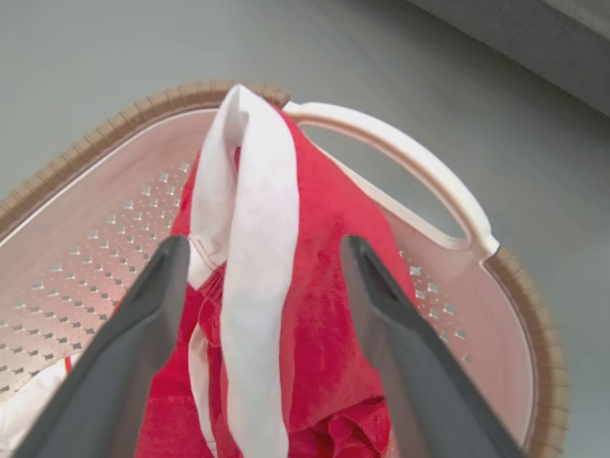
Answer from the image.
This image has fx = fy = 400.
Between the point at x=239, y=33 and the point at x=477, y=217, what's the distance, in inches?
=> Approximately 13.3 inches
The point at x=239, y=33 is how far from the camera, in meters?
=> Approximately 0.402 meters
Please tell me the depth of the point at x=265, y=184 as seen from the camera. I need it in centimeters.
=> Approximately 11.6 centimeters
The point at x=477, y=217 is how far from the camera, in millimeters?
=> Approximately 166 millimeters
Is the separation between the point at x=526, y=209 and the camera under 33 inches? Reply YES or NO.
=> YES
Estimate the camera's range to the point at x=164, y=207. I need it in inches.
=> Approximately 9.6 inches
